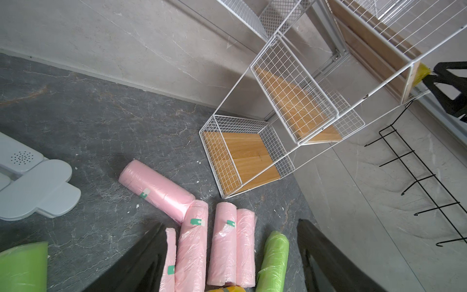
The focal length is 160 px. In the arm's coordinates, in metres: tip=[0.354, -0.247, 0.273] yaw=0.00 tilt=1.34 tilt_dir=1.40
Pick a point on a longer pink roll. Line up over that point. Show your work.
Longer pink roll: pixel (222, 260)
Spot straight below the gripper: (128, 288)
Gap right in the image ≈ 0.133 m
Gap up in the image ≈ 0.042 m
Image right, in the arm's axes = (cos(yaw), sin(yaw)) = (cos(0.00), sin(0.00)) = (1.000, 0.000)
Image up, in the arm's axes = (-sin(yaw), cos(yaw)) = (0.000, 1.000)
Move = gap right × image right + gap up × image up = 0.133 × (1.000, 0.000) + 0.042 × (0.000, 1.000) = (0.133, 0.042) m
Goal = tip + move = (0.354, -0.247) + (0.133, 0.042) = (0.487, -0.205) m
Length of the move = √(0.133² + 0.042²) = 0.139 m
Lined up already (within 0.02 m)? 0.139 ≥ 0.02, so no
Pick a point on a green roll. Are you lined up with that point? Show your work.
Green roll: pixel (271, 274)
Spot straight below the gripper: (128, 288)
Gap right in the image ≈ 0.256 m
Gap up in the image ≈ 0.034 m
Image right, in the arm's axes = (cos(yaw), sin(yaw)) = (cos(0.00), sin(0.00)) = (1.000, 0.000)
Image up, in the arm's axes = (-sin(yaw), cos(yaw)) = (0.000, 1.000)
Move = gap right × image right + gap up × image up = 0.256 × (1.000, 0.000) + 0.034 × (0.000, 1.000) = (0.256, 0.034) m
Goal = tip + move = (0.354, -0.247) + (0.256, 0.034) = (0.610, -0.213) m
Length of the move = √(0.256² + 0.034²) = 0.258 m
Lined up (within 0.02 m)? 0.258 ≥ 0.02, so no
